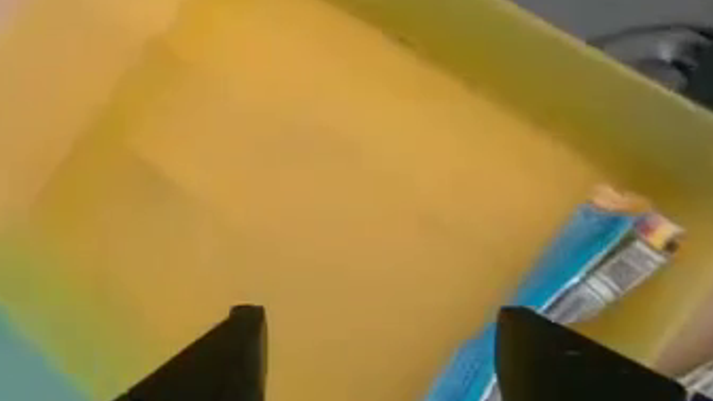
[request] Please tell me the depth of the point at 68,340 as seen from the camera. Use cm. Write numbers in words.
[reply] Twenty-five centimetres
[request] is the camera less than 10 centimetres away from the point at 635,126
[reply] No
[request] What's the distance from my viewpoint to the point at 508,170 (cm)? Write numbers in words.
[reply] Twenty-seven centimetres
